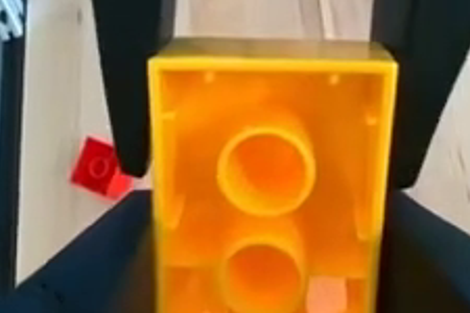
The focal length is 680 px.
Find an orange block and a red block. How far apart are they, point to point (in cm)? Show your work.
Orange block: at (270, 107), depth ≈ 9.2 cm
Red block: at (99, 176), depth ≈ 42.0 cm
Gap in the image plane ≈ 8.2 cm
Depth gap = 42.0 − 9.2 = 32.8 cm
Distance = √(gap in the image plane² + depth gap²) = √(8.2² + 32.8²) = 33.8 cm
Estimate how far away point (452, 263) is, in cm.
7.8
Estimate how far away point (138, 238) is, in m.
0.086
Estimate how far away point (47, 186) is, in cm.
46.4
